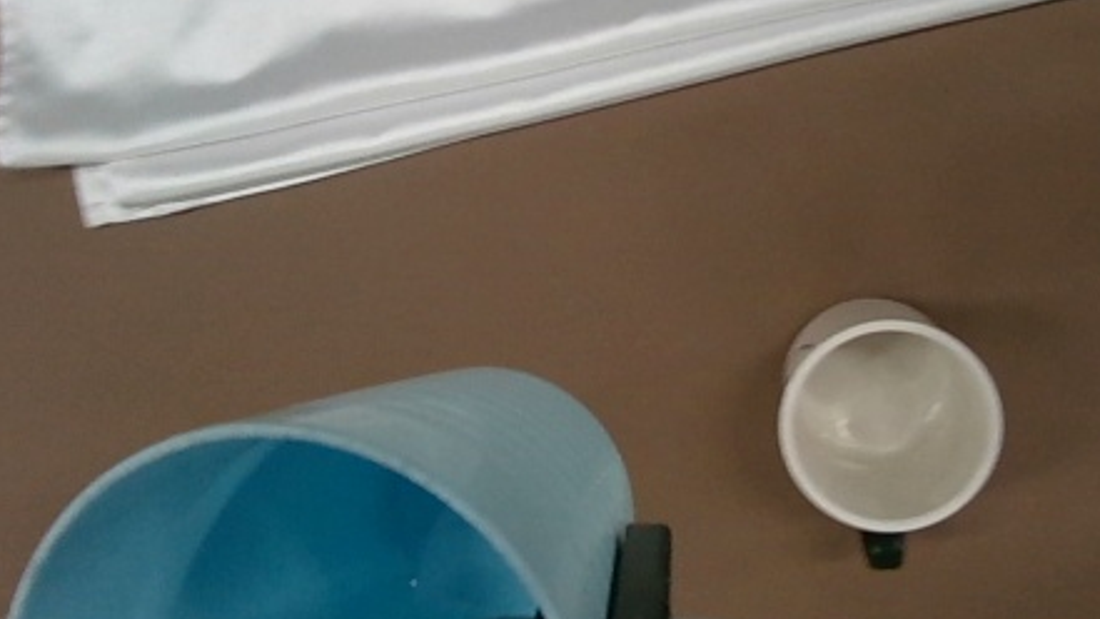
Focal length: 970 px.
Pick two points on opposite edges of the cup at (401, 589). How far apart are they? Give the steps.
Real span ~ 7.6 cm
Edges: (28, 566), (606, 603)
Span in the image = sqrt((606 - 28)**2 + (603 - 566)**2) = 579 px
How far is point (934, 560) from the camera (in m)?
0.509
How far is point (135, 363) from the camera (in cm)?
53.7
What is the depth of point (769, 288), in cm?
50.0
